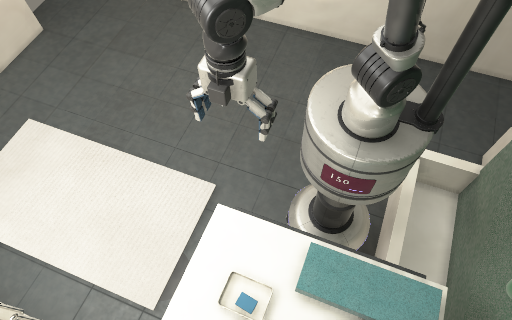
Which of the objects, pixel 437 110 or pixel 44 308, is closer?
pixel 437 110

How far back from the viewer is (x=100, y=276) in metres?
1.881

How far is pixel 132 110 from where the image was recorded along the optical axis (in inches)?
96.19

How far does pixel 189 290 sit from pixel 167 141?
4.642ft

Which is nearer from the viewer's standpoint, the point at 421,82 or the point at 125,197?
the point at 125,197

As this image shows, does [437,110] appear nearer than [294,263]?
Yes

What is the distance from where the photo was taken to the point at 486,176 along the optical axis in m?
1.501

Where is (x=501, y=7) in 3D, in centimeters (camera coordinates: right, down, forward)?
(43.4, -26.9, 65.2)

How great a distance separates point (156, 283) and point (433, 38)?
227.8 cm

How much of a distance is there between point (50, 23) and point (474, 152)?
10.425 ft

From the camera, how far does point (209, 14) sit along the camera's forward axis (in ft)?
1.519

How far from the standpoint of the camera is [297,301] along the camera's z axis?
1010mm

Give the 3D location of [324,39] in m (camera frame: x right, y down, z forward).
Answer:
(0.507, -0.892, 2.734)

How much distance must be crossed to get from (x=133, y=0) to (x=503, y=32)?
267.6 centimetres

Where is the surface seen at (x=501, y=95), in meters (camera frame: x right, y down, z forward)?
(1.612, -0.424, 2.425)

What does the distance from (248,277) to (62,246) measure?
54.56 inches

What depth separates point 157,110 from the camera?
2.438m

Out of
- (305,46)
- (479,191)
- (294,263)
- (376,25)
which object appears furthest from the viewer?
(305,46)

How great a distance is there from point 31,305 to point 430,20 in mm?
2797

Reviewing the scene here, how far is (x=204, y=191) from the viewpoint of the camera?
210.9cm

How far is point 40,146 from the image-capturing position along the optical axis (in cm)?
229.6

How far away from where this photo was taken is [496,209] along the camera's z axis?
4.333 ft

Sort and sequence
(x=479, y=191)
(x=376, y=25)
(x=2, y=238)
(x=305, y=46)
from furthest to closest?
(x=305, y=46) → (x=376, y=25) → (x=2, y=238) → (x=479, y=191)
